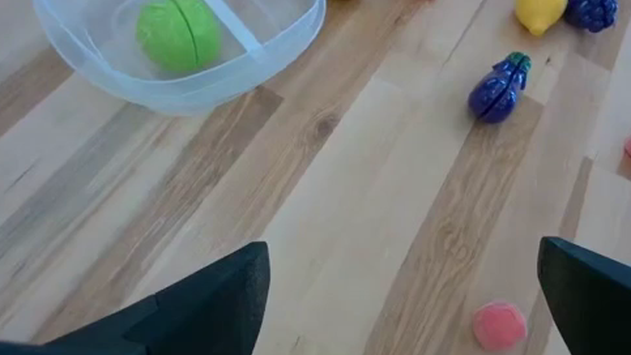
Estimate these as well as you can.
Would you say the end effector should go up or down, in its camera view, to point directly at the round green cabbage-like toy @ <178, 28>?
up
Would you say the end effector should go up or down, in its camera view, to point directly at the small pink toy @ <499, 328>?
down
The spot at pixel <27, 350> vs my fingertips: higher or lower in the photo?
lower
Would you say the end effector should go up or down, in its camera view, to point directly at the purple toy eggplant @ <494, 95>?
up
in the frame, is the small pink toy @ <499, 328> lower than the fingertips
yes
